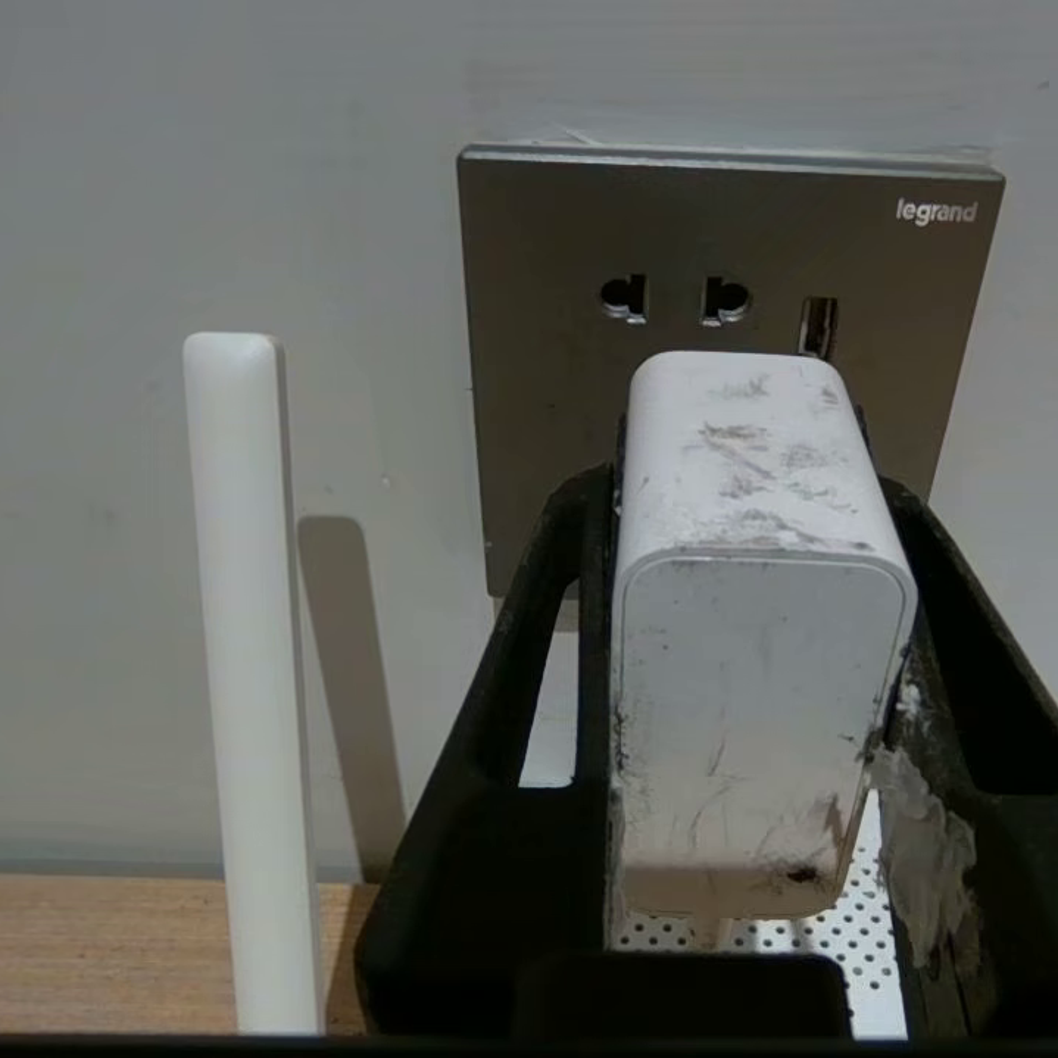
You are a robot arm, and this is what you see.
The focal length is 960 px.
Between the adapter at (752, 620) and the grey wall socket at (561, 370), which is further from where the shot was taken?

grey wall socket

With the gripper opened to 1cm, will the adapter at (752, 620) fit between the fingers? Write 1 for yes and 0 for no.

0

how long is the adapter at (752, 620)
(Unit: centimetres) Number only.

7.1

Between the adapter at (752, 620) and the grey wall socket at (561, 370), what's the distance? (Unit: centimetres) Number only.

8.2

